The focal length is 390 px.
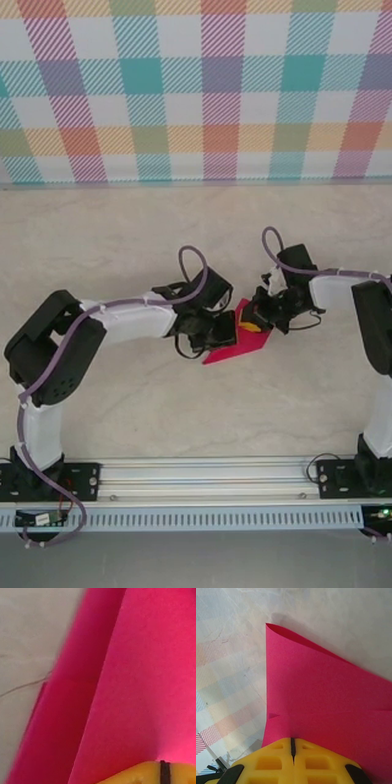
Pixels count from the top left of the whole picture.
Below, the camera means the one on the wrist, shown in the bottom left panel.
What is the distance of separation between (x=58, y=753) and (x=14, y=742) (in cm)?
1.1

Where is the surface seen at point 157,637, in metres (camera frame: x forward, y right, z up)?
(0.090, 0.014, 0.011)

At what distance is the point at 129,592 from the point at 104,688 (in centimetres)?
2.3

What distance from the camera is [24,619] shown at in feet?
0.258

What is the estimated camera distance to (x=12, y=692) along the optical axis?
0.084m

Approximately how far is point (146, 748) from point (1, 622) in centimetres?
4.8

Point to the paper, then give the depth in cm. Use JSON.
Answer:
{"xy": [177, 676], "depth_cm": 9.7}

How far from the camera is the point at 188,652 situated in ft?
0.313

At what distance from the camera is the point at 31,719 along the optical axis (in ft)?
0.288

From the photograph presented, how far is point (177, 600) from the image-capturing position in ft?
0.291

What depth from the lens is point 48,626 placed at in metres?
0.081

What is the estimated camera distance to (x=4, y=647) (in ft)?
0.260

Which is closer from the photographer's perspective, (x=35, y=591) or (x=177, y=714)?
(x=35, y=591)

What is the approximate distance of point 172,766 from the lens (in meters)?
0.087

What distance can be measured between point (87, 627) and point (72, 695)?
0.016m

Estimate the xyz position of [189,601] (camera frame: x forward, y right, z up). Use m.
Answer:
(0.090, 0.022, 0.020)
